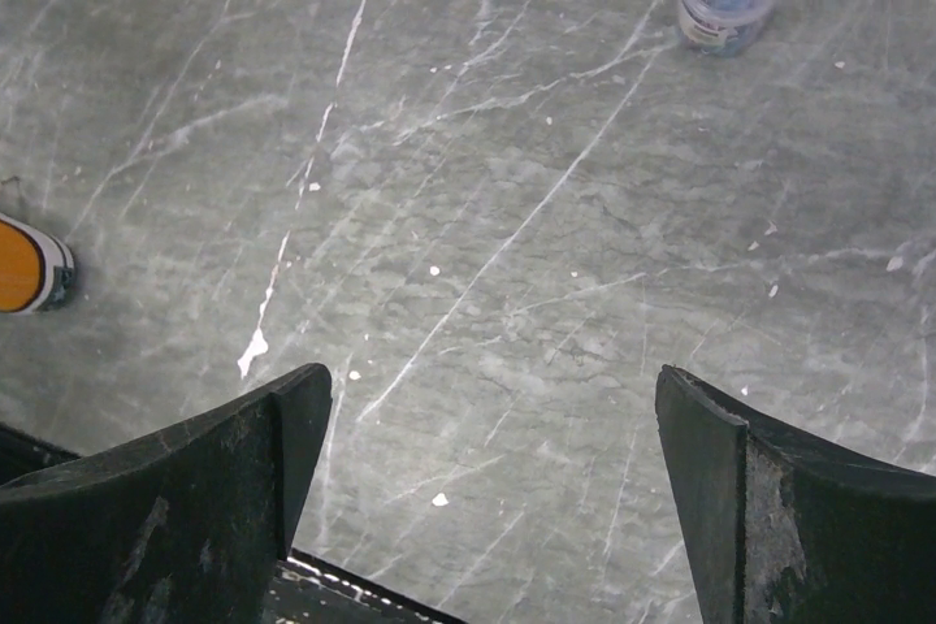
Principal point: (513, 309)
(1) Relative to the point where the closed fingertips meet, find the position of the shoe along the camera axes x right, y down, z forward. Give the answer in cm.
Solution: [-34.9, -4.5, 24.8]
